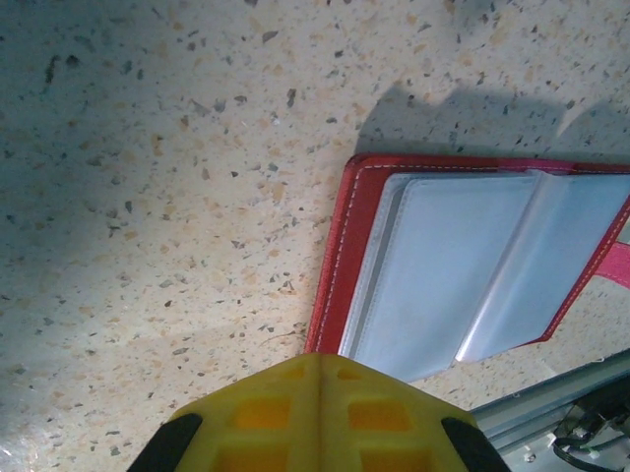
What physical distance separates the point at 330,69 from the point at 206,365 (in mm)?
98

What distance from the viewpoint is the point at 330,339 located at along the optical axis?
134 mm

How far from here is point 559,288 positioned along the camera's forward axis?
0.599ft

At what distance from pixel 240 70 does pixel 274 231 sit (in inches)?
1.73

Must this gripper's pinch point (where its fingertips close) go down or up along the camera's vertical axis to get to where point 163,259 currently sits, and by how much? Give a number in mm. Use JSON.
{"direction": "up", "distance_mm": 28}

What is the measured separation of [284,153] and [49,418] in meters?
0.10

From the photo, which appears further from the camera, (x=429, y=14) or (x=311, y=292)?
(x=311, y=292)

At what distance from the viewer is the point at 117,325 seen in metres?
0.10

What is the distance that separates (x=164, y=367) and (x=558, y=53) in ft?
0.52

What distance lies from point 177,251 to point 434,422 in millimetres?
72

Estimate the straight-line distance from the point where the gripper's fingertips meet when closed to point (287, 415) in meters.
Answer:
0.02

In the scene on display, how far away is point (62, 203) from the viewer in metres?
0.08

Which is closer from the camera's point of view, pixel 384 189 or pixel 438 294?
pixel 384 189

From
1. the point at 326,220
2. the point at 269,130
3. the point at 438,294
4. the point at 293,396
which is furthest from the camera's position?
the point at 438,294

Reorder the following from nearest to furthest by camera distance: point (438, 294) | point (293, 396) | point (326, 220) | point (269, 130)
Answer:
point (293, 396) < point (269, 130) < point (326, 220) < point (438, 294)

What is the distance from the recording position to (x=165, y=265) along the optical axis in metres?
0.10

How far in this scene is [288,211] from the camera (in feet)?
0.35

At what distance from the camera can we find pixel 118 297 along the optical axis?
0.329ft

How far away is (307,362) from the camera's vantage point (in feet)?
0.28

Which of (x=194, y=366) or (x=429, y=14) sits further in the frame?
(x=194, y=366)

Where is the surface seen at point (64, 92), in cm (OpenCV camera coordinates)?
(-4.8, -2.7, 7.3)

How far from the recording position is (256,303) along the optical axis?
0.12m

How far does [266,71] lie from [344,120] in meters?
0.02

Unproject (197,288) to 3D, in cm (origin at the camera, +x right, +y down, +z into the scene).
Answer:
(-3.3, 1.5, 10.9)

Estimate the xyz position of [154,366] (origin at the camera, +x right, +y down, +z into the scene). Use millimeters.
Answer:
(-50, 40, 117)

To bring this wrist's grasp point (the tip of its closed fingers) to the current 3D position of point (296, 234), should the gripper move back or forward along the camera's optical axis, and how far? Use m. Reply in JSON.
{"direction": "forward", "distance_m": 0.020}

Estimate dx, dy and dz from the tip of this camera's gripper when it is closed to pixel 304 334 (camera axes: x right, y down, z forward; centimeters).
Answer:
(-0.5, 0.2, 4.6)
